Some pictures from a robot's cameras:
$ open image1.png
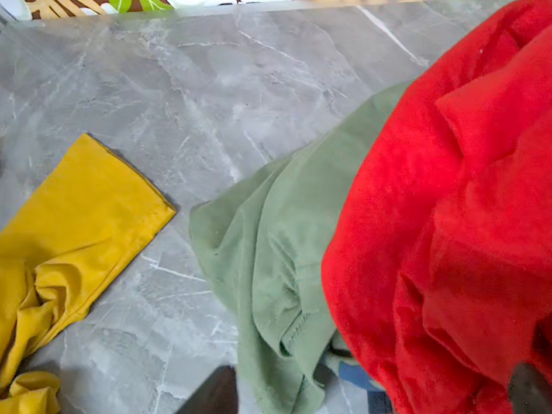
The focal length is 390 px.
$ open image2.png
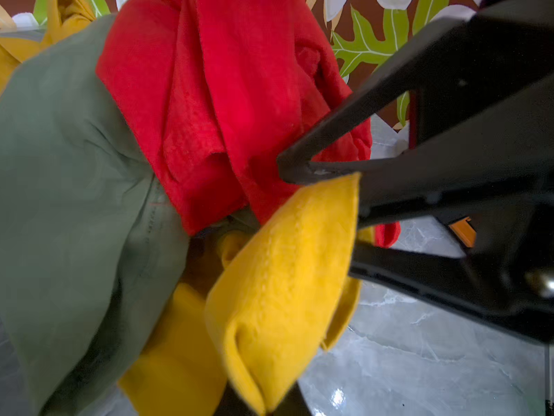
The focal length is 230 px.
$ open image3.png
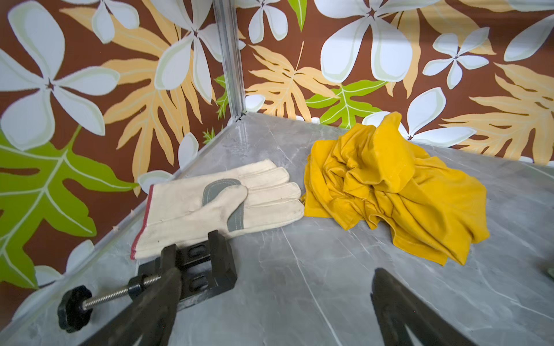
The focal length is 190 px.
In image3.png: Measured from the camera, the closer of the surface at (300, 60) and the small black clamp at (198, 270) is the small black clamp at (198, 270).
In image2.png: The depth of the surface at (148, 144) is 4.1 in.
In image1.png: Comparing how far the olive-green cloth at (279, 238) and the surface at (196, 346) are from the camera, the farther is the surface at (196, 346).
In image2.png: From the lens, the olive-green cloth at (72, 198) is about 4.5 in away.
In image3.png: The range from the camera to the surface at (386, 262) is 10.0 in.
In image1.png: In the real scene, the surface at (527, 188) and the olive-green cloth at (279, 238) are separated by 5.7 in, point to point.
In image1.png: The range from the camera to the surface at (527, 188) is 4.1 in.
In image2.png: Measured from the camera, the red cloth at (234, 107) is 4.3 in away.
